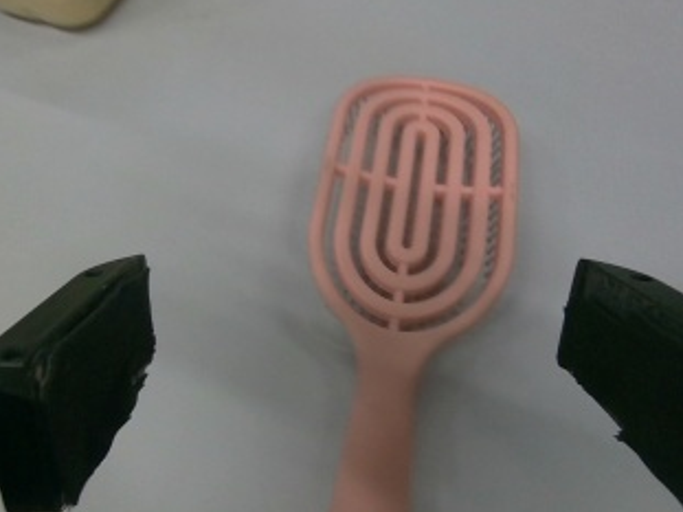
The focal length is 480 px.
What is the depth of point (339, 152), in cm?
18.7
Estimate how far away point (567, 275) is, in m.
0.20
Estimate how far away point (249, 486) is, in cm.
17.4
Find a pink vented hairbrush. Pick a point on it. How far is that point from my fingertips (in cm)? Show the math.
Where the fingertips would meet: pixel (344, 282), depth ~ 11.2 cm
Pink vented hairbrush: pixel (416, 205), depth ~ 18.2 cm
Forward = object depth - fingertip depth = 18.2 - 11.2 = 7.0 cm
Right of the fingertips ~ 3.3 cm
Down from the fingertips ~ -2.5 cm
Total distance = sqrt(forward**2 + right**2 + down**2) = sqrt(7.0**2 + 3.3**2 + (-2.5)**2) = 8.1 cm
